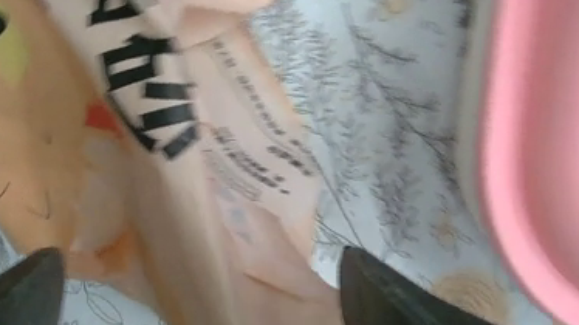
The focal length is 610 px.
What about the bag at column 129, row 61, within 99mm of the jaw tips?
yes
